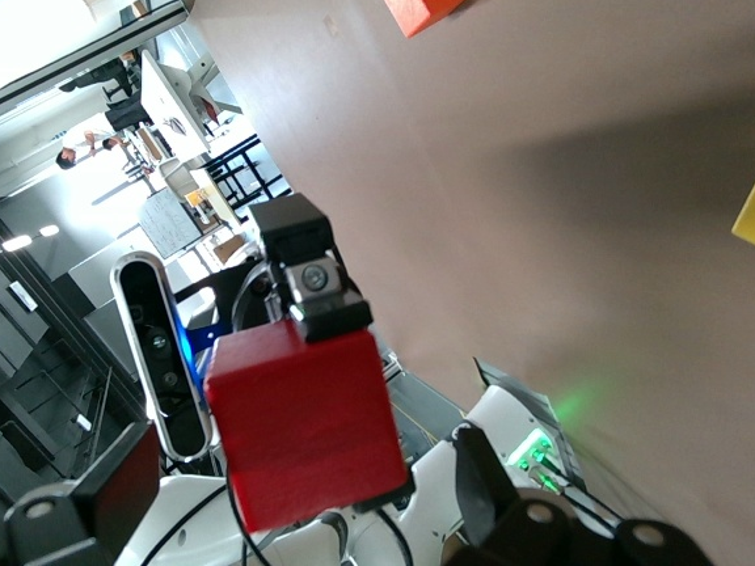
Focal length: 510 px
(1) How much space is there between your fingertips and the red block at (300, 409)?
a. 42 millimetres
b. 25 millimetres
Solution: b
